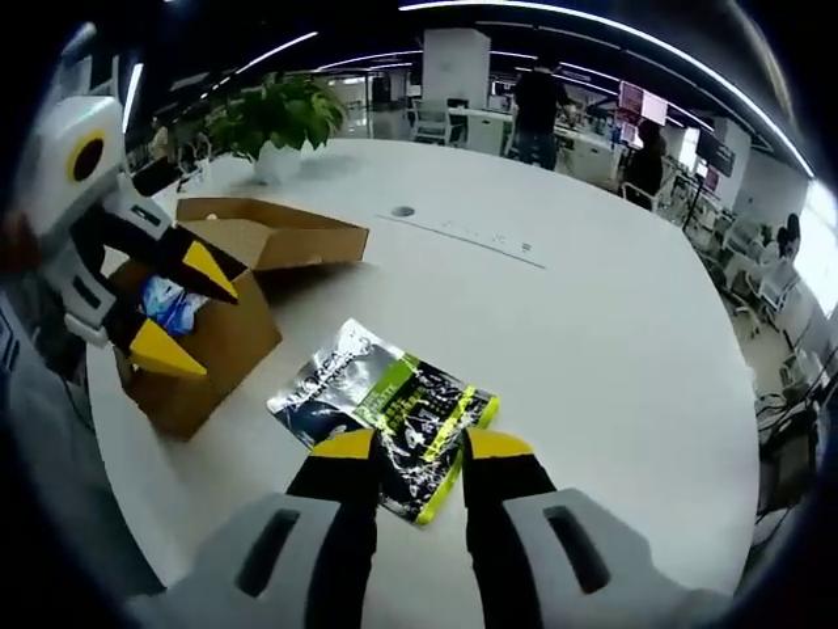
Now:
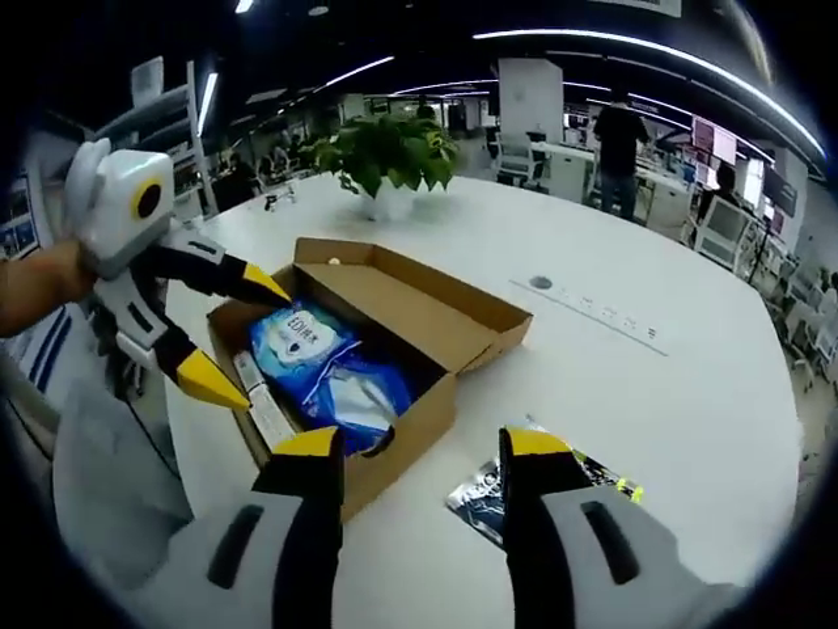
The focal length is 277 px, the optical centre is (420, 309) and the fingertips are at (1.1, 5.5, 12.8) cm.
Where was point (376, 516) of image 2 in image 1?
[212, 427]
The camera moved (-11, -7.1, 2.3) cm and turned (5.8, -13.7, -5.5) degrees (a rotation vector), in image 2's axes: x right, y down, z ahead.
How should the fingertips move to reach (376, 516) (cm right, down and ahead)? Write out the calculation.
In image 1: (212, 427)
Lens distortion: too large to triangulate
Estimated depth ≈ 18.8 cm
Right of the camera ≈ -3.8 cm
Down from the camera ≈ 18.0 cm
From the fingertips = (right, down, depth) - fingertips = (-3.8, 18.0, 18.8) - (1.1, 5.5, 12.8) = (-4.9, 12.5, 6.0) cm
Between the fingers? no
